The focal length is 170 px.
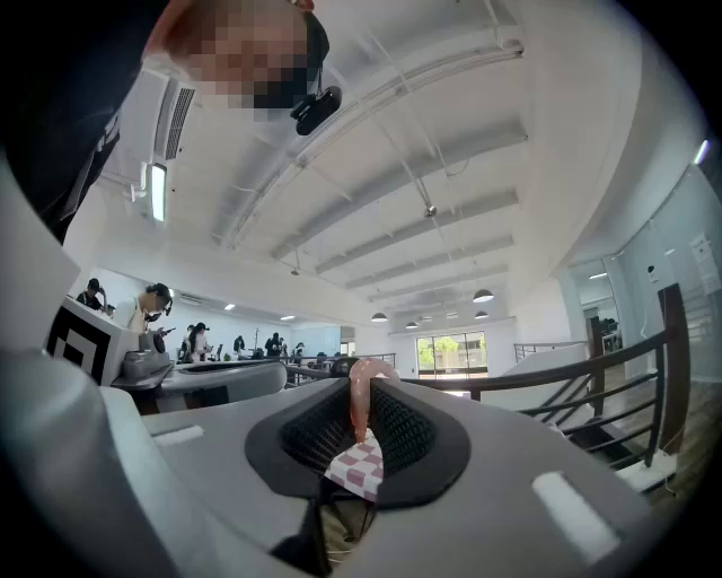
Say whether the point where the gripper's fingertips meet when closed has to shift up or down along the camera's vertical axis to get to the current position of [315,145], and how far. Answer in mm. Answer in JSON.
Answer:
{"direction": "up", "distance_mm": 1728}

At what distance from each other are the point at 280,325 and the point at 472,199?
6.62 meters

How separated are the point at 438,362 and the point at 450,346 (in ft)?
2.57

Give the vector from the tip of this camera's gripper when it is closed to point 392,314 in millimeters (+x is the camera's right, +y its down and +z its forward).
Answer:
(1269, 849, 7006)

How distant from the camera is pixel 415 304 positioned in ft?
21.12

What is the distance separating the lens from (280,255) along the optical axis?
3.90 meters

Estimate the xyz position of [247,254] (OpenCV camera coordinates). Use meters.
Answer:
(-2.789, -0.940, 3.659)

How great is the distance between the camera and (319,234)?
11.494 feet

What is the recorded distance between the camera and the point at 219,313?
196.83 inches

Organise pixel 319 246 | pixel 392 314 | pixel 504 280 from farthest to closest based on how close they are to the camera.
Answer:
pixel 392 314 → pixel 504 280 → pixel 319 246

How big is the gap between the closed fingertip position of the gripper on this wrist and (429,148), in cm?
276.1

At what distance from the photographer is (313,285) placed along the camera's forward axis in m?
5.21

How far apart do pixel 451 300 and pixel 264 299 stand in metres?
6.08

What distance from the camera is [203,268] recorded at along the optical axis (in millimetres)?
2935

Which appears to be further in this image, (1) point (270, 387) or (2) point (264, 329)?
(2) point (264, 329)

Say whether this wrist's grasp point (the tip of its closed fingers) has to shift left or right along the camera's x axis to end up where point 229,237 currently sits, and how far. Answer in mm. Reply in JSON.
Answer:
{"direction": "left", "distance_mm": 2682}

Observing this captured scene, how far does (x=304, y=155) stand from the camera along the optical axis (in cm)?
168.0

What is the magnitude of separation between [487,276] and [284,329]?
7.07 meters

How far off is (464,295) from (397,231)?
12.455 ft

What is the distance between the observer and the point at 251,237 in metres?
3.37

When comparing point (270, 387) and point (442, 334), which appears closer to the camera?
point (270, 387)

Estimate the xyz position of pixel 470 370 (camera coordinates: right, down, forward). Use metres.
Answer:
(3.863, 2.760, 5.165)

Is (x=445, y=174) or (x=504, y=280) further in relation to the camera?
(x=504, y=280)

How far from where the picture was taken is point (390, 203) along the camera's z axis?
2886mm

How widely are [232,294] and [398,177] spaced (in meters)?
4.10

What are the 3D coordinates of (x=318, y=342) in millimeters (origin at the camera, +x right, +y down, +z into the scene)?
(-1578, 1800, 5976)

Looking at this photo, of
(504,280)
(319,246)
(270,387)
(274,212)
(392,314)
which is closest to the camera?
(270,387)
